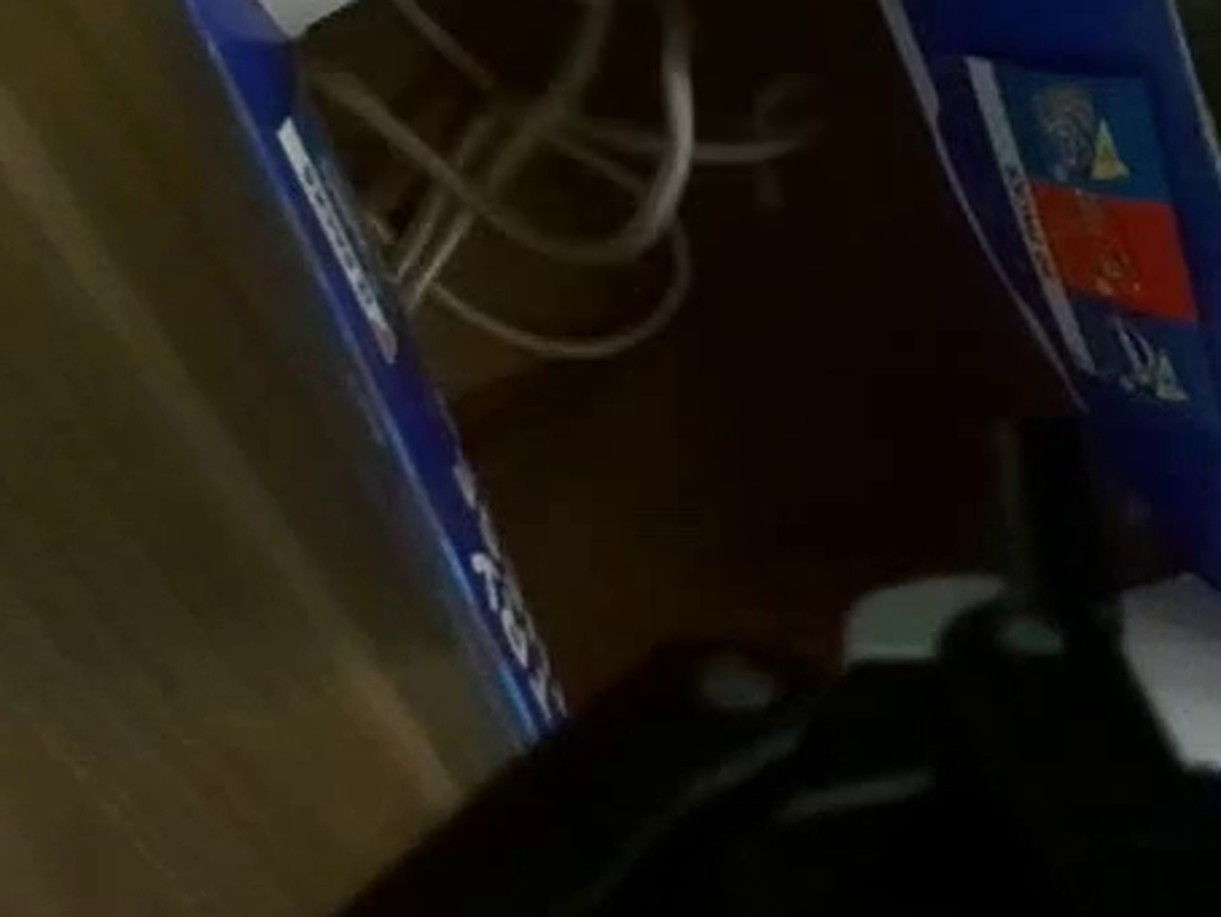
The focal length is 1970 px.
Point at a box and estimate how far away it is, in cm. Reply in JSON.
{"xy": [816, 490], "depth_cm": 60.1}
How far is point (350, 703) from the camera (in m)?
0.567
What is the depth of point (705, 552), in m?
0.594
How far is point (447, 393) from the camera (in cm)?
56.0
